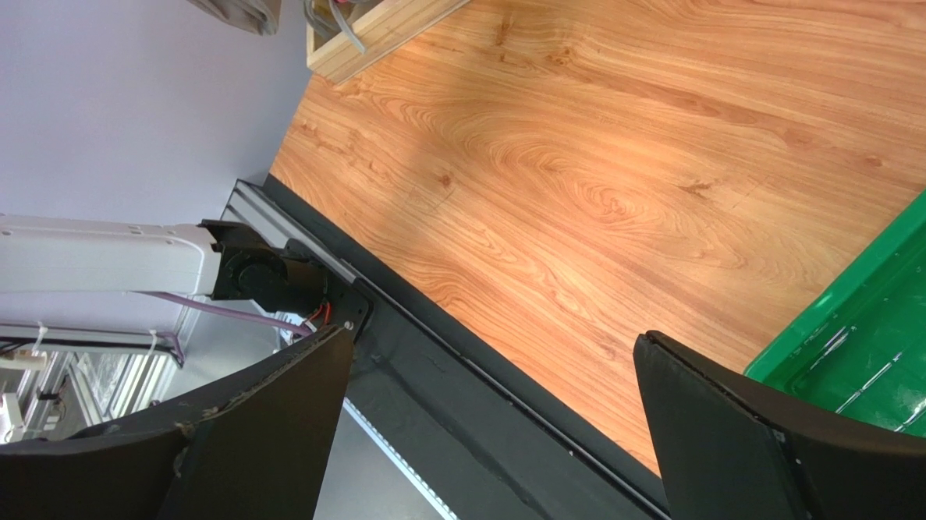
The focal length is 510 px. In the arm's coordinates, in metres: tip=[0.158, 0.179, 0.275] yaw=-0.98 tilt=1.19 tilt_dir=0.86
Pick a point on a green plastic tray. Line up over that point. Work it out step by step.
Green plastic tray: at (885, 355)
Going straight down, the gripper lands at: (698, 369)
Offset right in the image ≈ 0.111 m
Offset up in the image ≈ 0.004 m
Image right, in the arm's axes = (cos(yaw), sin(yaw)) = (cos(-0.98), sin(-0.98)) = (0.557, -0.830)
Image up, in the arm's axes = (-sin(yaw), cos(yaw)) = (0.830, 0.557)
Move = offset right * image right + offset up * image up = 0.111 * (0.557, -0.830) + 0.004 * (0.830, 0.557) = (0.065, -0.090) m
Target = tip + move = (0.158, 0.179) + (0.065, -0.090) = (0.223, 0.089) m
Length of the move = sqrt(0.065^2 + (-0.090)^2) = 0.111 m
Already lined up (within 0.02 m)? 0.111 >= 0.02, so no
